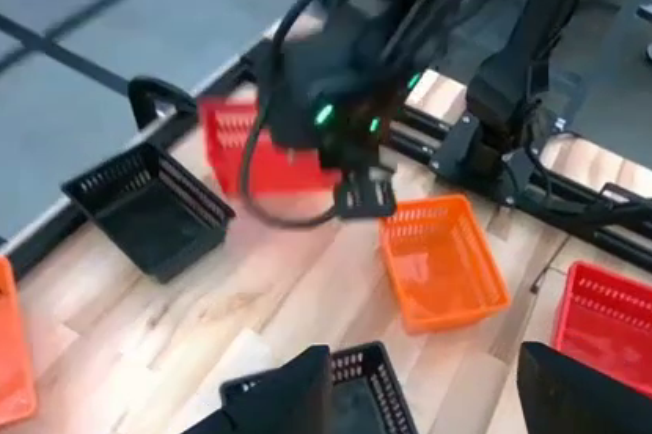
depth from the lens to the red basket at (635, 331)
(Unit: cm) About 53.6 centimeters
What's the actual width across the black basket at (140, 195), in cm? About 11.4 centimeters
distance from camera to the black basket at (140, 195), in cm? About 60.8 centimeters
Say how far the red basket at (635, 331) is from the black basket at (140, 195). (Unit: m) About 0.583 meters
